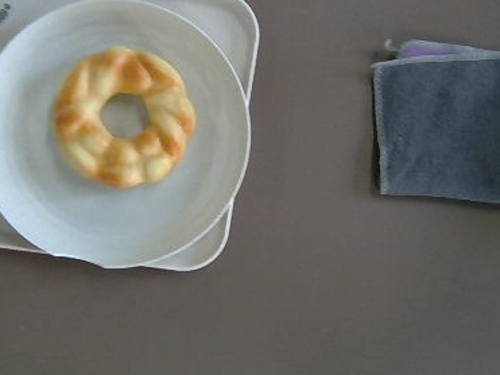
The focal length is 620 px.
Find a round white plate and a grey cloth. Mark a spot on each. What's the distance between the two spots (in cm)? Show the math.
Round white plate: pixel (80, 217), depth ≈ 47.9 cm
Grey cloth: pixel (453, 103), depth ≈ 51.1 cm
Difference in the image plane ≈ 31.1 cm
Depth difference = 51.1 − 47.9 = 3.2 cm
Straight-line distance = √(difference in the image plane² + depth difference²) = √(31.1² + 3.2²) = 31.3 cm
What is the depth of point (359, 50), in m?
0.506
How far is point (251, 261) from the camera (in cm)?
50.2
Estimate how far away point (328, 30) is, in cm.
50.1
